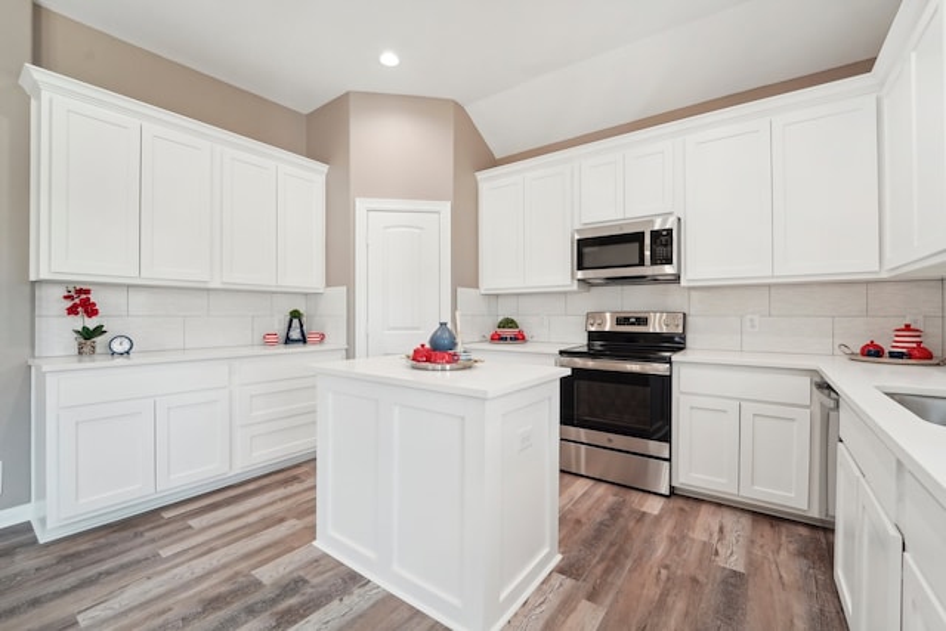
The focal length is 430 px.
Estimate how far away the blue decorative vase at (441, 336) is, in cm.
195.8
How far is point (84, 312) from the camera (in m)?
2.54
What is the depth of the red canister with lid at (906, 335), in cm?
227.3
